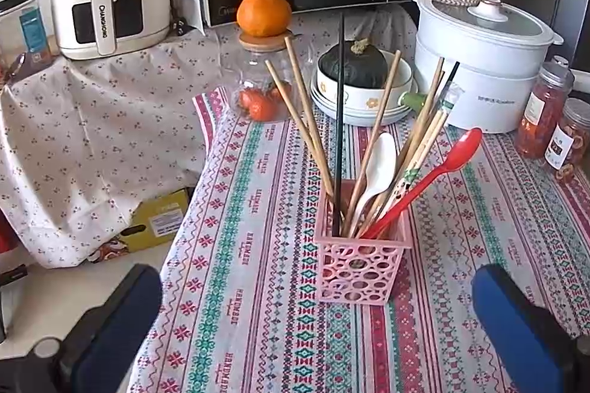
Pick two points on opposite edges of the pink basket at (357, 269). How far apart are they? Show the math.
True span ≈ 7.0 cm
Opposite edges: (317, 245), (404, 251)
Apparent span = √((404 - 317)² + (251 - 245)²) = 87 px
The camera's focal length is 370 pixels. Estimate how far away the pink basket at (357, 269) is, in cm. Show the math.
Depth = focal length × true span / apparent span = 370 × 7.0 / 87 = 29.8 cm
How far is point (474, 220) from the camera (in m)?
0.426
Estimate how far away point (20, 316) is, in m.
0.566
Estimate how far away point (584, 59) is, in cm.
62.5
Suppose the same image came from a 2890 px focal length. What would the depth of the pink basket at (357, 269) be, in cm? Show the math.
Depth = focal length × true span / apparent span = 2890 × 7.0 / 87 = 232.5 cm
